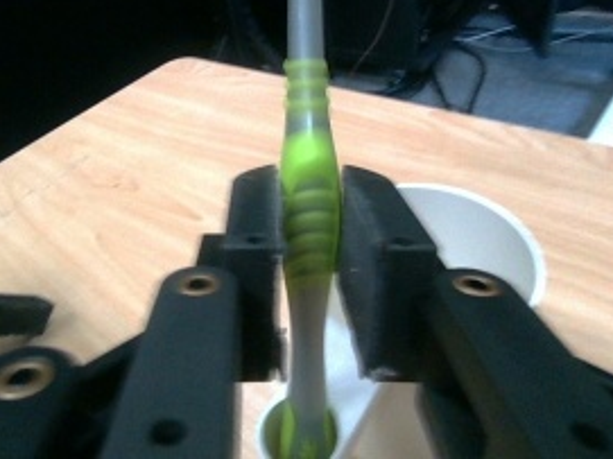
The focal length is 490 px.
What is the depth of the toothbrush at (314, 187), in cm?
9.6
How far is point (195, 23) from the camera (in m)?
1.47
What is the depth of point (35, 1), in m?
1.09
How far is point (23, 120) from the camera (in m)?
1.14
